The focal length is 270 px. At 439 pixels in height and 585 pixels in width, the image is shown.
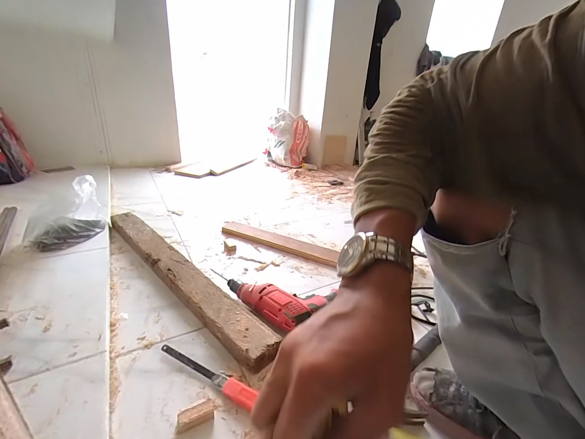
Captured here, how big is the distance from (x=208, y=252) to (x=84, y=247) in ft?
1.090

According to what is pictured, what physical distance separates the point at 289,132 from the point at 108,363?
1521 mm

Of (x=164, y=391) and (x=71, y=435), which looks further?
(x=164, y=391)

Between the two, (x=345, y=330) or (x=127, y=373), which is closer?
(x=345, y=330)

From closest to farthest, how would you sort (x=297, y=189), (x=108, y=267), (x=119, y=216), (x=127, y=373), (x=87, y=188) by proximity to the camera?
(x=127, y=373) < (x=108, y=267) < (x=87, y=188) < (x=119, y=216) < (x=297, y=189)

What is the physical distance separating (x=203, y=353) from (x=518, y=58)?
0.599m

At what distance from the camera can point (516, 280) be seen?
0.281 meters

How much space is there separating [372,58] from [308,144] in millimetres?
861

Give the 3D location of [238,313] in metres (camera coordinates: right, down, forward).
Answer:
(-0.112, 0.196, 0.562)

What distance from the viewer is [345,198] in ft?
4.542

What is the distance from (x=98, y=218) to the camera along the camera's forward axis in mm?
844

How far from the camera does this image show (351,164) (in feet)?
6.594

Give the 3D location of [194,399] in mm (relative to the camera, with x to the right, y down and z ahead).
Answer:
(-157, 291, 438)

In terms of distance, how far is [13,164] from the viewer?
3.778ft

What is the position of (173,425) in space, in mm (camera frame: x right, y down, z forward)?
(-177, 305, 402)

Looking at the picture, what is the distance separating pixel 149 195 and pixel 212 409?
103.6 centimetres

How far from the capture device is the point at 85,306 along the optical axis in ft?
1.860

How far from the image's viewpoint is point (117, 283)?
676 millimetres

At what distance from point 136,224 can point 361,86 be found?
1.803m

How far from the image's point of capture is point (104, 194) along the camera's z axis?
4.720 ft

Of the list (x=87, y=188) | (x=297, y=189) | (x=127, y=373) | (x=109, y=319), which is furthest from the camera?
(x=297, y=189)

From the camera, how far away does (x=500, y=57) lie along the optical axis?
0.236m

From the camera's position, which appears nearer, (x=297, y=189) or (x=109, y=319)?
(x=109, y=319)
